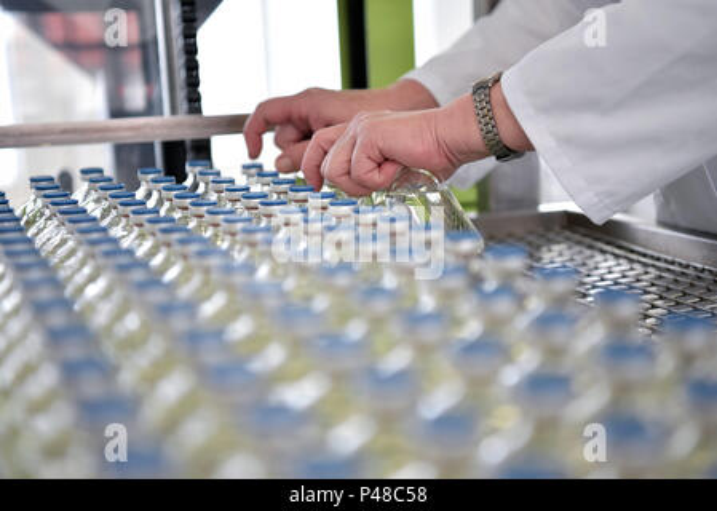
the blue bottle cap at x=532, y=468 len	2.5 cm
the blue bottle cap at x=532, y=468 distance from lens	53.1 cm
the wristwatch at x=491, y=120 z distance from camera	86.7 cm
